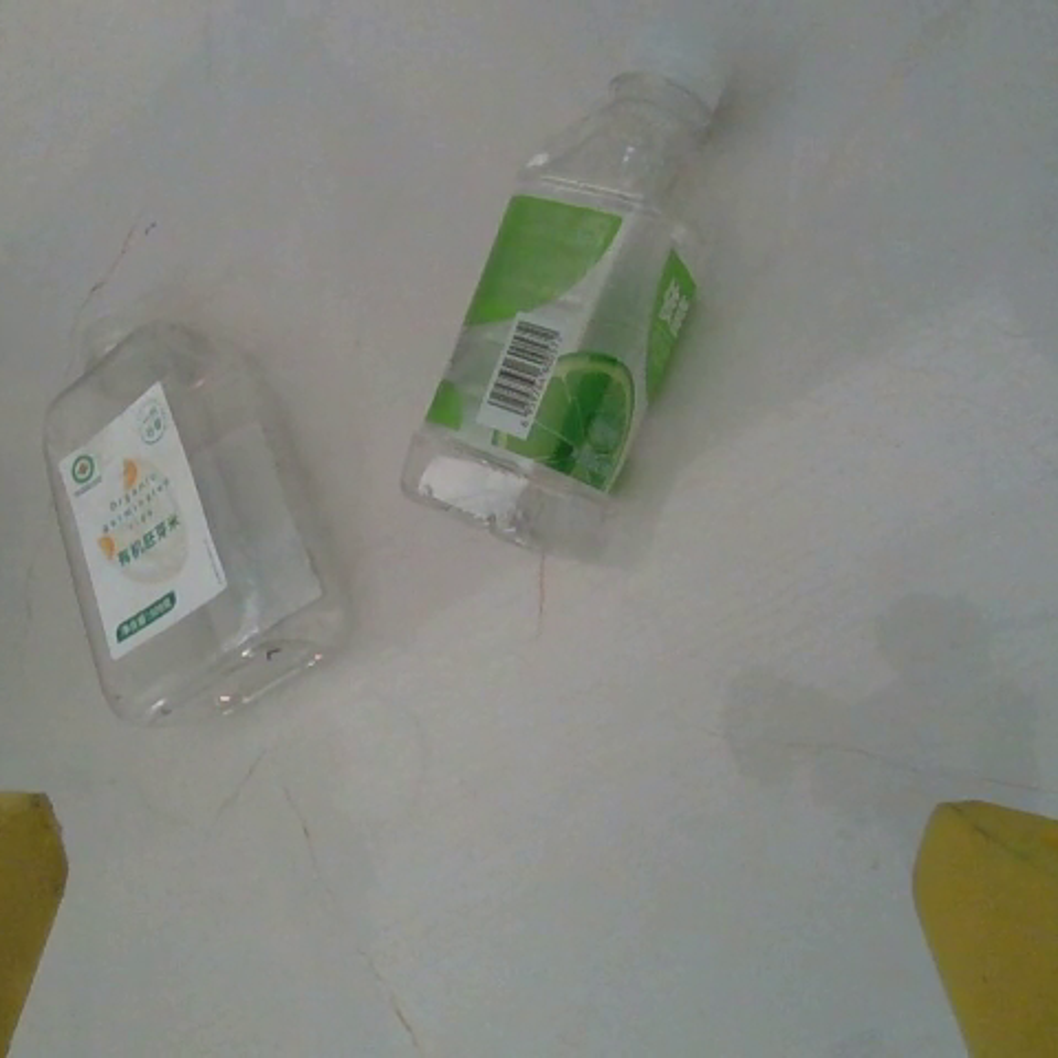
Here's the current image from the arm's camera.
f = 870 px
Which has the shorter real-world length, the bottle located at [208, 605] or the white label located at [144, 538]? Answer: The white label.
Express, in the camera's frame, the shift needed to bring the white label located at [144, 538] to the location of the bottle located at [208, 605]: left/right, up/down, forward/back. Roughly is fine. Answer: Right by 3 centimeters / down by 2 centimeters / back by 2 centimeters.
